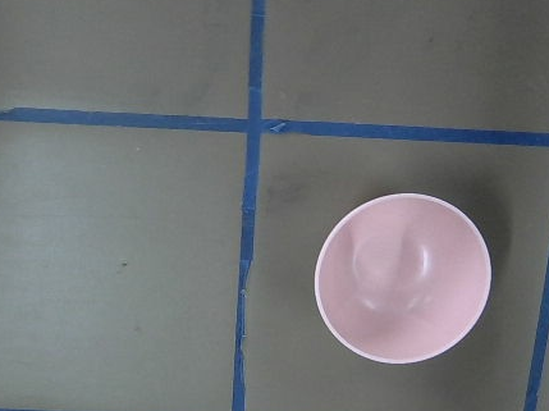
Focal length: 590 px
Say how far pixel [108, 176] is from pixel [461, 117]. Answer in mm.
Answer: 261 mm.
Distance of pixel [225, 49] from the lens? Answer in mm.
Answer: 425 mm.
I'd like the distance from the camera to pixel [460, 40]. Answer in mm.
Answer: 428 mm.
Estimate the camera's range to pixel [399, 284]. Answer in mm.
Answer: 453 mm.
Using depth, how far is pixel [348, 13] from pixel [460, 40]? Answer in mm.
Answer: 81 mm.
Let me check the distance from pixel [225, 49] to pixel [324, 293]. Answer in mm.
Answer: 185 mm.
